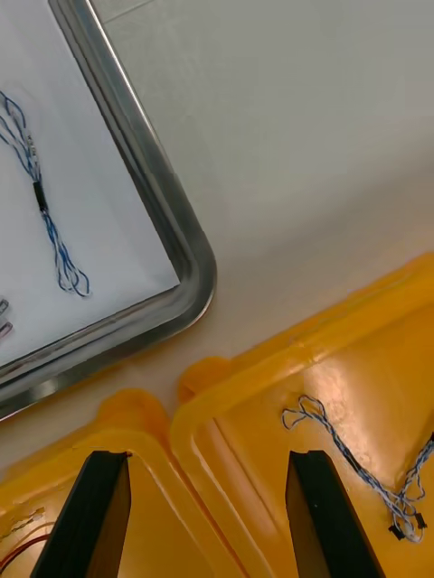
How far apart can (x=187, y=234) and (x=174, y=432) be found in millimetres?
115

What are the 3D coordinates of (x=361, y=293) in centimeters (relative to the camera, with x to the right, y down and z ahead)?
(11.2, 0.4, 26.2)

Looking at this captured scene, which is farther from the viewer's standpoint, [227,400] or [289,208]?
[289,208]

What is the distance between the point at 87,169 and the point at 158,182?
5.3 centimetres

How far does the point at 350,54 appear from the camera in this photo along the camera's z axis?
23.7cm

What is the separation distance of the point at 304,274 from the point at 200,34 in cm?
17.3

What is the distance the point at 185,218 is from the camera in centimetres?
21.6

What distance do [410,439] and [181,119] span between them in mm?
299

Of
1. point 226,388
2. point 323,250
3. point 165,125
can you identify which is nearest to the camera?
point 226,388

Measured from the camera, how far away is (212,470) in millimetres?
205

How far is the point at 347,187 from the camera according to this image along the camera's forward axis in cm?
25.1

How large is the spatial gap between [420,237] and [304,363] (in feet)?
0.48

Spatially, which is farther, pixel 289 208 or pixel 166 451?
pixel 289 208

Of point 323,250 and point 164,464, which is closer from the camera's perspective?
point 164,464

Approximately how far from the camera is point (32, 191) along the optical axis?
229mm

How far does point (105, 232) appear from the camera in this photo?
9.36 inches

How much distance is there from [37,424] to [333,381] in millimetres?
222

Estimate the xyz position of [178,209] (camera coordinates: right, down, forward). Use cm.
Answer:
(-1.8, -4.7, 21.5)

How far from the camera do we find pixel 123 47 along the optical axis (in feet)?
0.73

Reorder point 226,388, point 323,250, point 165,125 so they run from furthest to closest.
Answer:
point 323,250 > point 165,125 > point 226,388

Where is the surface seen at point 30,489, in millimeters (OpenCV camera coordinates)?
(-98, 110, 193)

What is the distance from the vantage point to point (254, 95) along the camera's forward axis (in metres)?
0.24

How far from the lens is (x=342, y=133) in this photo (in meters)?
0.24
